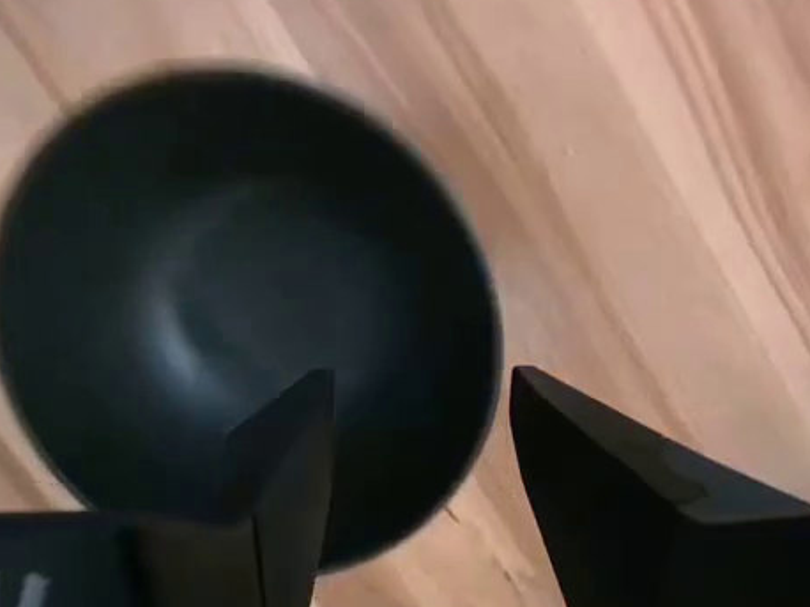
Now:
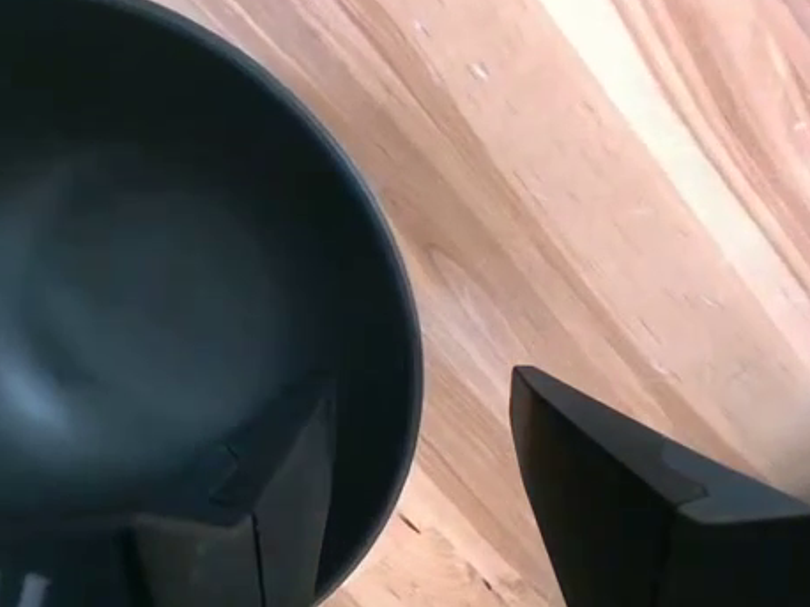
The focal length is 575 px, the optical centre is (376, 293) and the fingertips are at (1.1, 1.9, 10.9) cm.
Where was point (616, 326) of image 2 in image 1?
[651, 374]
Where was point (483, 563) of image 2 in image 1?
[506, 556]
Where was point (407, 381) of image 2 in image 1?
[488, 378]
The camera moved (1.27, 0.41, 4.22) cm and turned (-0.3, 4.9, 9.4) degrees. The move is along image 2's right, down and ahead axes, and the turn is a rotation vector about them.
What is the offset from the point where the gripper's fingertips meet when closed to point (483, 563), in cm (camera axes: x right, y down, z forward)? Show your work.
Same point in image 1: (506, 556)
Lens distortion: small
With the camera's turn undone = (506, 556) rotated by (0.3, -4.9, -9.4) degrees = (495, 527)
Shift in y = 527 − 563 = -36 px
Pixels from centre = 527 − 293 = 234 px
Depth = (focal length × move down − pixels from centre × move ahead) / shift = (575 × 0.41 − 234 × 4.22) / (-36) = (235.75 − 987.48) / (-36) = -751.73 / (-36) = 20.9 cm
Right of the camera = (x − centre x) × depth / focal length = (483 − 376) × 20.9 / 575 = 3.9 cm
Down from the camera = (y − centre y) × depth / focal length = (563 − 293) × 20.9 / 575 = 9.8 cm
From the fingertips = (right, down, depth) − fingertips = (3.9, 9.8, 20.9) − (1.1, 1.9, 10.9) = (2.8, 7.9, 10.0) cm
If I closed now, would that point be between the fingertips? no
